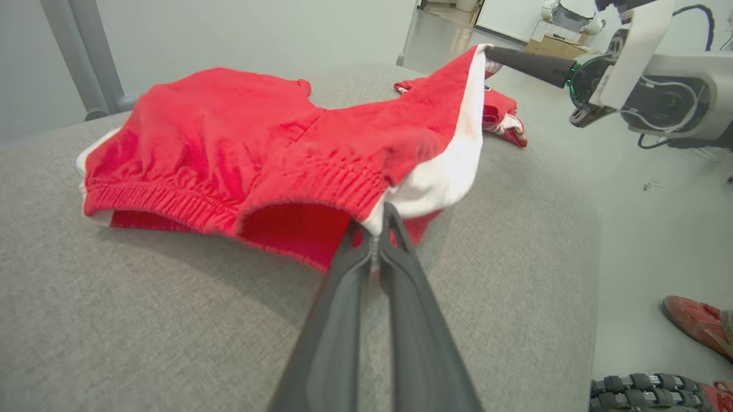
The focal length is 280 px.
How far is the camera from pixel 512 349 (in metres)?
0.18

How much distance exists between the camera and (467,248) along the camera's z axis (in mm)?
227

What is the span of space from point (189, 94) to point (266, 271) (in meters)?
0.18

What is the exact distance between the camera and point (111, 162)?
17.6 centimetres

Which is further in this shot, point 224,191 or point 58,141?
point 58,141

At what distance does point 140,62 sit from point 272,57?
0.30 m

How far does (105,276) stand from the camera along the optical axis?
0.15 m

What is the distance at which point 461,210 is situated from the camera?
258 mm

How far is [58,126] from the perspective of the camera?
447mm

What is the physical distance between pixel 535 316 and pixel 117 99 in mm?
719

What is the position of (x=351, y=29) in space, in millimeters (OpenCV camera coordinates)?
(-44, -526, 870)

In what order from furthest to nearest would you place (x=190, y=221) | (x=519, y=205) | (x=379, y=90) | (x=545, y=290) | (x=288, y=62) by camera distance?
(x=288, y=62) → (x=379, y=90) → (x=519, y=205) → (x=545, y=290) → (x=190, y=221)

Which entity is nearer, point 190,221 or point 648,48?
point 190,221

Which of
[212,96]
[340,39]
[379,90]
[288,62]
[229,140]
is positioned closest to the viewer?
[229,140]

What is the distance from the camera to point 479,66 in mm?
265

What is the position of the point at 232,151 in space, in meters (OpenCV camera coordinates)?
(-0.090, -0.031, 0.188)

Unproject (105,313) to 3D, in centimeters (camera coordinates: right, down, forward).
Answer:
(-13.2, 6.0, 13.4)

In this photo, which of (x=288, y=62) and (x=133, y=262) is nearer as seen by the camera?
(x=133, y=262)

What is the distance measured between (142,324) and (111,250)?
0.06m

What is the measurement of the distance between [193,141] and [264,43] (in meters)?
0.61

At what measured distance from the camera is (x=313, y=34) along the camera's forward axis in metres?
0.78

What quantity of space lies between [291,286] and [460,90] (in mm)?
222

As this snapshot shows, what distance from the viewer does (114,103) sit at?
1.657ft
